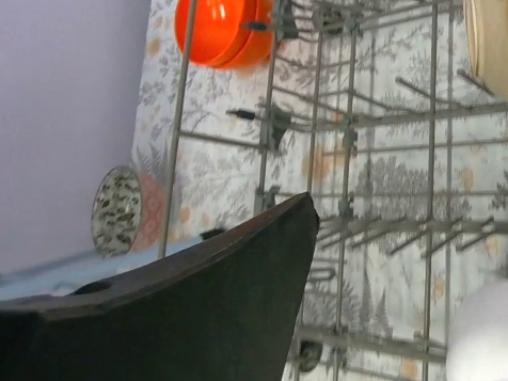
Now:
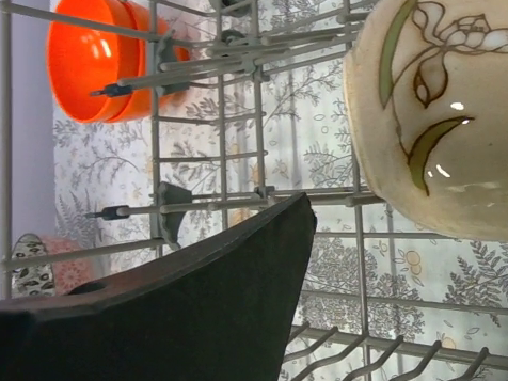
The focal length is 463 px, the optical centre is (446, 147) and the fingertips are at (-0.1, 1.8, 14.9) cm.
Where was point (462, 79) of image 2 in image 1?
out of view
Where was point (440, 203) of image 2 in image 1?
out of view
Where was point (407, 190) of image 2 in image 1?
out of view
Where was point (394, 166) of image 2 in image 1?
[503, 33]
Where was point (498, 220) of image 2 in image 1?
out of view
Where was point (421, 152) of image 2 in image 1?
out of view
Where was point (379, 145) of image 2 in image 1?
[494, 22]
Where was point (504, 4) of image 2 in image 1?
out of view
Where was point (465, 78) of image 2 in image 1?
out of view
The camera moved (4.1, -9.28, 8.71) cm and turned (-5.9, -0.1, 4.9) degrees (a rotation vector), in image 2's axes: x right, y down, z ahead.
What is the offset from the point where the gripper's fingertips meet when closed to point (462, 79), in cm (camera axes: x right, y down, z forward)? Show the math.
In image 1: out of view, so can't triangulate
Estimated depth ≈ 13.4 cm
Right of the camera = (x - centre x) * depth / focal length = (462 - 446) * 13.4 / 463 = 0.5 cm
Down from the camera = (y - centre y) * depth / focal length = (79 - 147) * 13.4 / 463 = -2.0 cm
From the fingertips = (right, down, depth) - fingertips = (0.5, -2.0, 13.4) - (-0.1, 1.8, 14.9) = (0.6, -3.8, -1.5) cm
Between the fingers? no
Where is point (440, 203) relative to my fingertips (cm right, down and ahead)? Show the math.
In image 1: out of view, so can't triangulate
Estimated depth ≈ 15.0 cm
Right of the camera = (x - centre x) * depth / focal length = (440 - 446) * 15.0 / 463 = -0.2 cm
Down from the camera = (y - centre y) * depth / focal length = (203 - 147) * 15.0 / 463 = 1.8 cm
From the fingertips = (right, down, depth) - fingertips = (-0.2, 1.8, 15.0) - (-0.1, 1.8, 14.9) = (-0.1, 0.0, 0.1) cm
Between the fingers? yes
